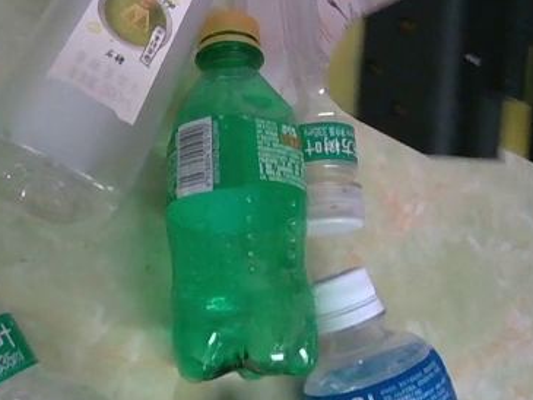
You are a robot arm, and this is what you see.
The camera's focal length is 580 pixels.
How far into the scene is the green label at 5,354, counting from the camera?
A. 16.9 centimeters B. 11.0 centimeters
A
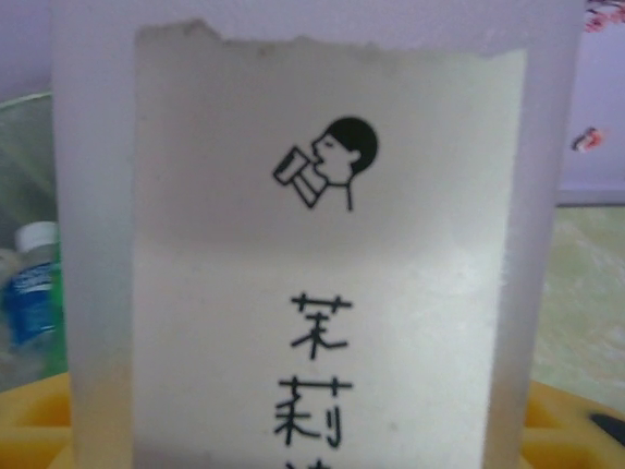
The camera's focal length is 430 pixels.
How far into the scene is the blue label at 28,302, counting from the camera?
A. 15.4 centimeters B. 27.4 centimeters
B
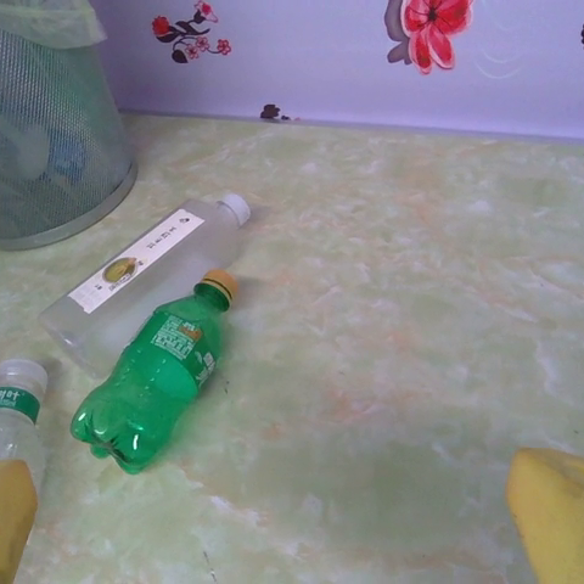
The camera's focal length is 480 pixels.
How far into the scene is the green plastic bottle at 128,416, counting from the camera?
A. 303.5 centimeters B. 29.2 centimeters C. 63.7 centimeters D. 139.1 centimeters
B
